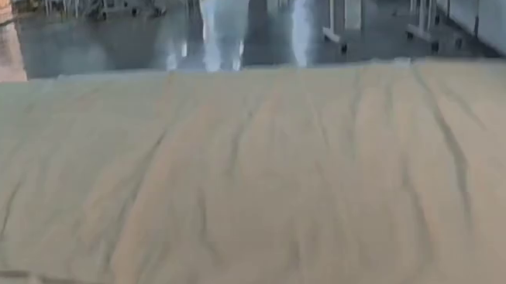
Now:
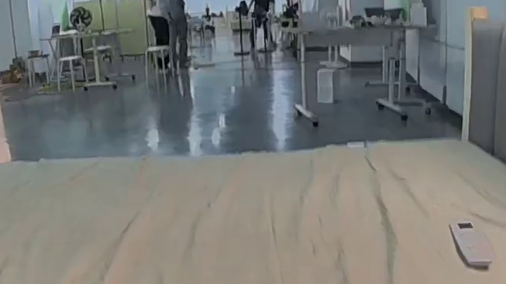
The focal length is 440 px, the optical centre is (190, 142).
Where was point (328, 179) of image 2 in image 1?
[378, 93]
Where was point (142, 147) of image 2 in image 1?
[164, 69]
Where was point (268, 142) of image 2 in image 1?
[295, 67]
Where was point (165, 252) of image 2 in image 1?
[205, 167]
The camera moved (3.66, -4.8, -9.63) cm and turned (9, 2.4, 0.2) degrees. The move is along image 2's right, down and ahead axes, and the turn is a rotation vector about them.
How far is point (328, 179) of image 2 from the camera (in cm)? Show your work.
Match in image 1: (378, 93)
Lens distortion: too large to triangulate
Depth ≈ 95.0 cm
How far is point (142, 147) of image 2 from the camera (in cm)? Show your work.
Match in image 1: (164, 69)
Lens distortion: small
With the camera's turn undone = (164, 69) rotated by (-9, -2.4, -0.2) degrees = (146, 139)
Parallax in y = 139 - 147 = -8 px, too small to triangulate
Depth ≈ 317.9 cm
